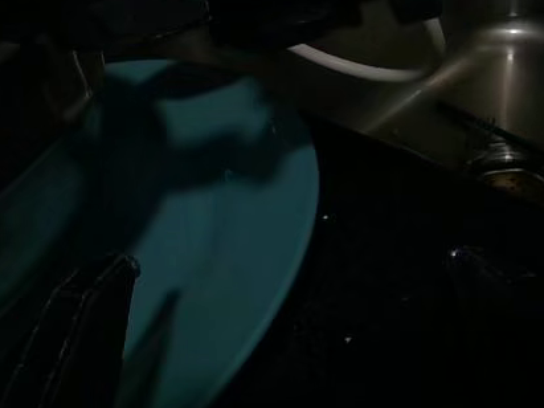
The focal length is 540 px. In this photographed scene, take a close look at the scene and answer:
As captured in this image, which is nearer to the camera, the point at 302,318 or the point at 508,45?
the point at 302,318

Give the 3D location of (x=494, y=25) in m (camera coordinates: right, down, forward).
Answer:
(0.233, -0.187, 0.564)

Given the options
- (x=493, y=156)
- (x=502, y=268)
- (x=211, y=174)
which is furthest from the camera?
(x=493, y=156)

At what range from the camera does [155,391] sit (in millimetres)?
117

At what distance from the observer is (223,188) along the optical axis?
161 millimetres

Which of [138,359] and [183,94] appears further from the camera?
[183,94]

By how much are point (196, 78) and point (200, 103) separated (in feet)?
0.045

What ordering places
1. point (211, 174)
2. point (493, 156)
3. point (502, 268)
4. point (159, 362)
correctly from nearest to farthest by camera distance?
1. point (502, 268)
2. point (159, 362)
3. point (211, 174)
4. point (493, 156)

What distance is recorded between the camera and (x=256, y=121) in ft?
0.580

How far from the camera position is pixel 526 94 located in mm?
532

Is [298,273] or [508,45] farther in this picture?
[508,45]

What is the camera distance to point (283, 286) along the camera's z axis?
4.95 inches

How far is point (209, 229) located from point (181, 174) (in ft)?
0.097

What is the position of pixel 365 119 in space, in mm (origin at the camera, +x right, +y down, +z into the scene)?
(91, -82, 524)

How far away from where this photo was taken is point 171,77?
20.2 centimetres

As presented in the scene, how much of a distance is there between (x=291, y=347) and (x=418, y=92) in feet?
1.569

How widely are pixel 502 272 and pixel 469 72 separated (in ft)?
1.693

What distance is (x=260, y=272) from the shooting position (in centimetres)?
13.3

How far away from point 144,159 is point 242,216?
0.168 ft

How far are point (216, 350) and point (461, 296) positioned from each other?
0.053m

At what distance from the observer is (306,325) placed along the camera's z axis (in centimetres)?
12.4

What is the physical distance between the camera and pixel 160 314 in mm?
135

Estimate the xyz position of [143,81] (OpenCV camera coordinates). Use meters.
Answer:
(-0.049, -0.047, 0.202)
